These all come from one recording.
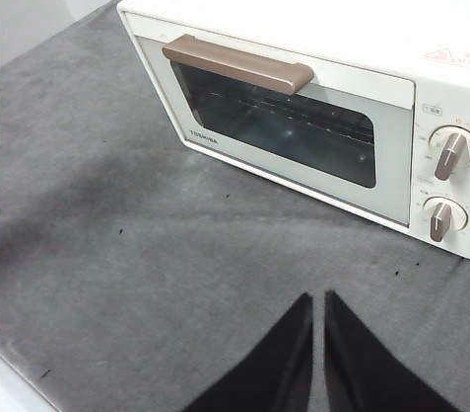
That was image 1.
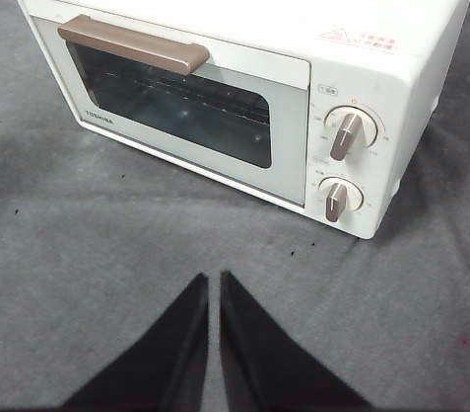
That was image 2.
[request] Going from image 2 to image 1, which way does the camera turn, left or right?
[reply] left
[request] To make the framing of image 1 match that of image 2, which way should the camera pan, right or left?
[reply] right
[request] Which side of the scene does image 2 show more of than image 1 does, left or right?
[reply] right
